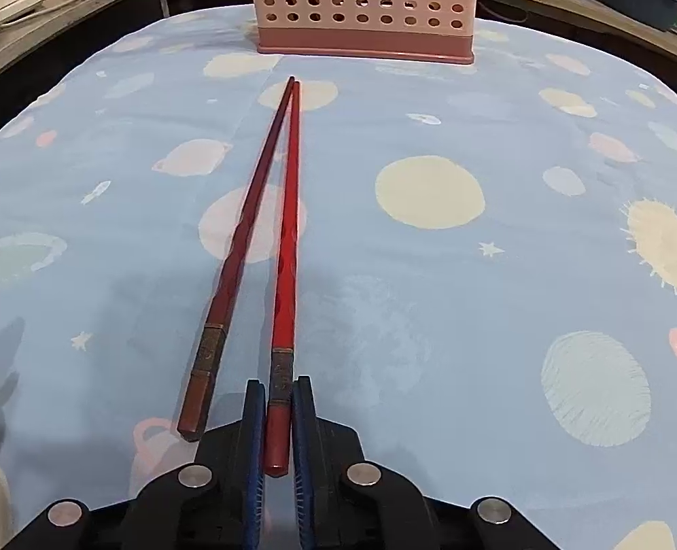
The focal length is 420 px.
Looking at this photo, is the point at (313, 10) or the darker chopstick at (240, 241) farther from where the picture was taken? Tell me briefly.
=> The point at (313, 10) is the more distant one.
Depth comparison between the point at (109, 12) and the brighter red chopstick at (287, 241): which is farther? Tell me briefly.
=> The point at (109, 12) sits farther back.
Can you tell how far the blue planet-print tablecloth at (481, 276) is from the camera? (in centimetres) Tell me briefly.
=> It's about 15.9 cm away.
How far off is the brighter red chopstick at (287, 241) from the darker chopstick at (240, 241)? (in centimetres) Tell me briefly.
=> About 1.9 cm apart.
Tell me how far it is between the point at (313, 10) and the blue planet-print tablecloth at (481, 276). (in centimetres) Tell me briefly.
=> I'd say 25.9 cm.
